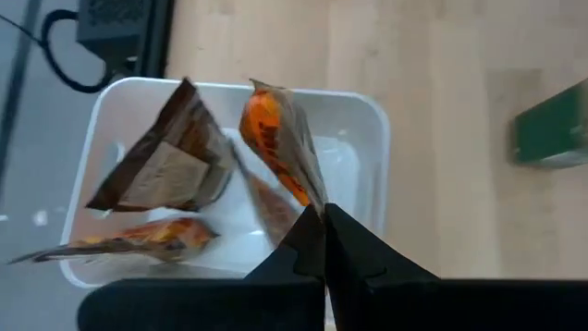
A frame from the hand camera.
Work out how far the spot at pixel 227,270 is from the camera's viewpoint. In inches, please. No need to be exact. About 10 in.
Under 10 in from the camera, the orange-brown packet seen at 279,141? Return a boolean. True
Let me check the distance from the orange-brown packet seen at 279,141 to the spot at pixel 134,168. In inches, please. No need to be exact. About 4 in.
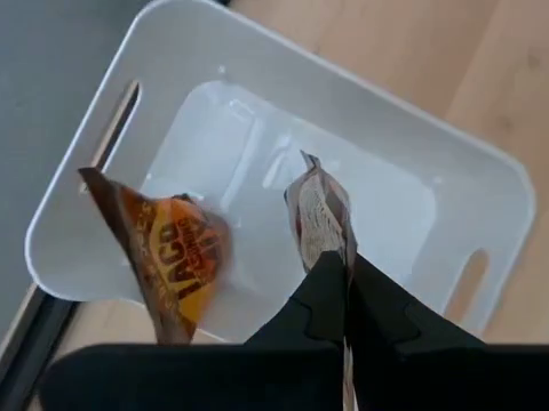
Work out how far the spot at pixel 85,72 is from the camera's viewpoint. In inches, please. No need to be exact. About 9 in.
Under 20 in from the camera, the spot at pixel 170,194? Return a boolean. True
Let me check the distance from the spot at pixel 6,267 to the spot at pixel 478,105. In inches, please. No need to be exact. About 12 in.
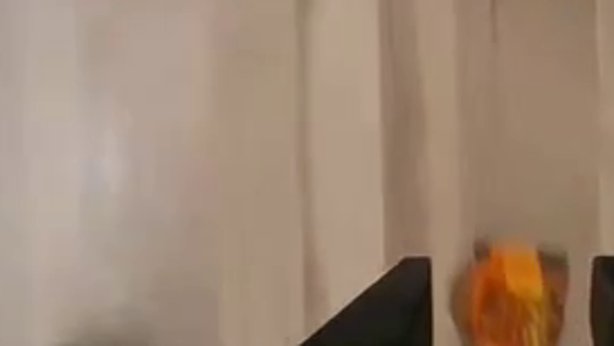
Work out how far the spot at pixel 237,117 is from the camera's viewpoint. In inches, please. No need to be exact. About 16 in.
Under 40 in from the camera, the spot at pixel 349,196? Return a boolean. True
Let me check the distance from the brown-orange packet seen at 507,311 to the spot at pixel 471,225. In inches, please. No need to be exact. About 3 in.
